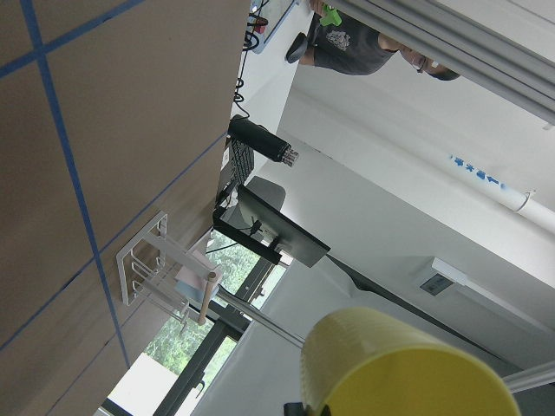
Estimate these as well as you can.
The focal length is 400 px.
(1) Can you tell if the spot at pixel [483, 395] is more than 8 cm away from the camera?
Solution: Yes.
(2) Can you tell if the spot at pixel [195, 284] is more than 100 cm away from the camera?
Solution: No.
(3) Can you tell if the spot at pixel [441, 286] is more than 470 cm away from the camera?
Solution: No.
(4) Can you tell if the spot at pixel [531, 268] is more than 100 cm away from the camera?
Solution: Yes.
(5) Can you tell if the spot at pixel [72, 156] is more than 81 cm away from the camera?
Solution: No.
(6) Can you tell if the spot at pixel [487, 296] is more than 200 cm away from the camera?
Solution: Yes.
